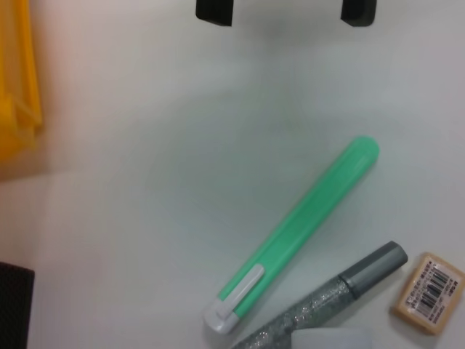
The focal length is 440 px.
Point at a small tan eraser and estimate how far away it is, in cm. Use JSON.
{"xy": [429, 292], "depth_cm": 20.1}
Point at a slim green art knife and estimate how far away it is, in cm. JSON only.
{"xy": [298, 237], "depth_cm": 22.5}
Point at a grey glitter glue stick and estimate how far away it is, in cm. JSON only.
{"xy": [326, 309], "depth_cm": 20.8}
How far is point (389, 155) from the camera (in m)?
0.25
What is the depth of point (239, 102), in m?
0.26
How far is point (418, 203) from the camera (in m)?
0.24
